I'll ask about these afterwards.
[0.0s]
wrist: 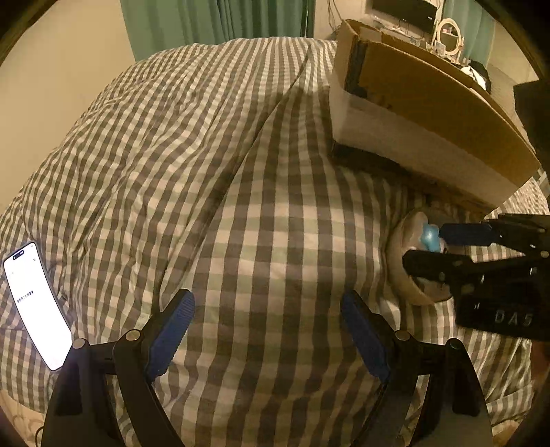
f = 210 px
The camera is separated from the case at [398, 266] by 132 millimetres.
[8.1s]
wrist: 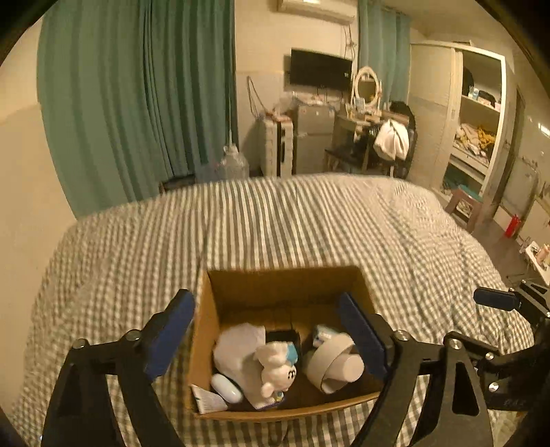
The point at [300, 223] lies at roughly 531 millimetres from the camera.
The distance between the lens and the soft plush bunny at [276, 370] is 201 millimetres.
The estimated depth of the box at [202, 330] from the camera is 232 millimetres.
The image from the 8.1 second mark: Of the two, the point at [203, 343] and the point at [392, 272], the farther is the point at [392, 272].
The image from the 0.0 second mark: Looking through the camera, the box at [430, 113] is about 97 millimetres away.
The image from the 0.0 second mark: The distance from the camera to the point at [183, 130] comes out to 216 millimetres.
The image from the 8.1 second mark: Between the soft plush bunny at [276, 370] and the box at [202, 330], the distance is 102 millimetres.
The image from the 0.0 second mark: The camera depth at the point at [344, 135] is 144 millimetres.
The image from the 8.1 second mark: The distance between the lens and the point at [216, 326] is 291 millimetres.
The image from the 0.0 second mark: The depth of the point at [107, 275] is 143 millimetres.
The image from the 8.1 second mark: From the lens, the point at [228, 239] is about 476 millimetres away.
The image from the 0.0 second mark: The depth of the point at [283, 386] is 107 millimetres.
